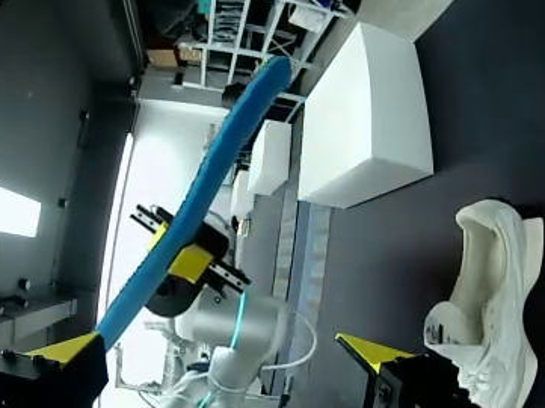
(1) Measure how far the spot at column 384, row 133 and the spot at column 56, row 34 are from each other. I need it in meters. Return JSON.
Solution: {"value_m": 4.143}
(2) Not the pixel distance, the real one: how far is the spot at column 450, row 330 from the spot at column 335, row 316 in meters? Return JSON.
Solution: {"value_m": 0.548}
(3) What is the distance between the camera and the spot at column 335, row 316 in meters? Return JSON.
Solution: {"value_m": 0.806}
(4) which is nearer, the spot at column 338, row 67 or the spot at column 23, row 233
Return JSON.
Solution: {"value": "spot at column 338, row 67"}
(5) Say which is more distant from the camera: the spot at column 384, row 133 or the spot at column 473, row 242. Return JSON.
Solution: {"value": "spot at column 384, row 133"}
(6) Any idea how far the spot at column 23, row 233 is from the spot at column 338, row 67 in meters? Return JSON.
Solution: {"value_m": 2.334}
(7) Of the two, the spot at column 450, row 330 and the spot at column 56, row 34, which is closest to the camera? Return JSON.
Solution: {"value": "spot at column 450, row 330"}
